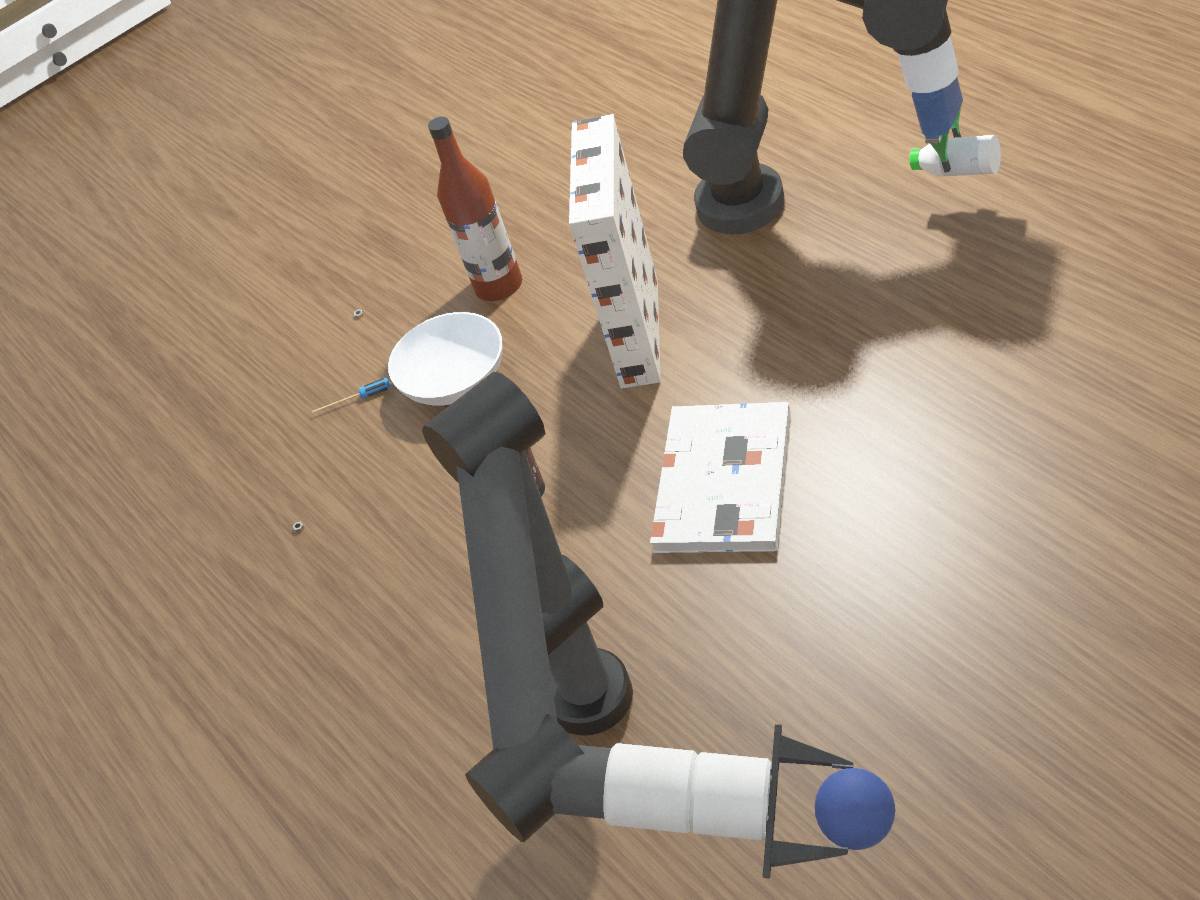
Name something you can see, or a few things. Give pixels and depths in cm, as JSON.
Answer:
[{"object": "box", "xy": [614, 250], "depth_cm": 189.0}, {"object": "bowl", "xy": [445, 357], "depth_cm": 219.1}]

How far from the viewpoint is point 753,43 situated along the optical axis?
2002 millimetres

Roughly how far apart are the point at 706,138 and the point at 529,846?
101.8cm

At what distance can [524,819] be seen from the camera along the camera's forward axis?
1265mm

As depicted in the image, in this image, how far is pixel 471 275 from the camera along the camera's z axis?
223.4 cm

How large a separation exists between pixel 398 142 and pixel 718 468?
100.4 cm

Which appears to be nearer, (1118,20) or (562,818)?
(562,818)

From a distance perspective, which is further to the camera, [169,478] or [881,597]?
[169,478]

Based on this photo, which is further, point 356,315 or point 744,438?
point 356,315

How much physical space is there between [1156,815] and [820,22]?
1.51 meters

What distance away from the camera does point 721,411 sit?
197.7 centimetres

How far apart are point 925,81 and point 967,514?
1.922 ft

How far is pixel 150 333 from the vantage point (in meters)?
2.40

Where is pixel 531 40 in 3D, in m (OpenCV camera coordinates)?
(-0.123, -0.736, 2.706)

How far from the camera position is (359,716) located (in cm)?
181.2

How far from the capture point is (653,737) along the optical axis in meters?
1.70

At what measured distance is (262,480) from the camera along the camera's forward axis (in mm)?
2118

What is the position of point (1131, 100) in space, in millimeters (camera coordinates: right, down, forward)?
(787, -518, 2230)
